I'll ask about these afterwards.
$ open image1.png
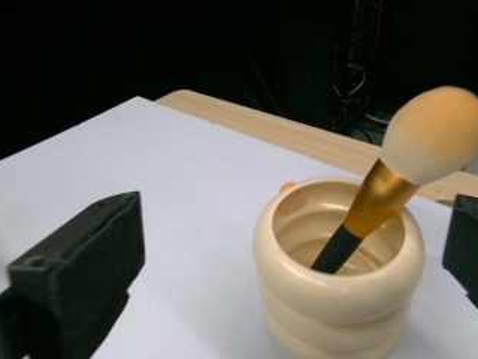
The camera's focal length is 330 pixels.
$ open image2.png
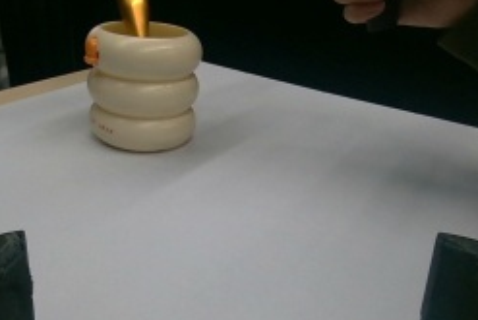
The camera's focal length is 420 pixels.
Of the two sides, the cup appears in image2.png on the left.
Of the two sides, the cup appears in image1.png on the right.
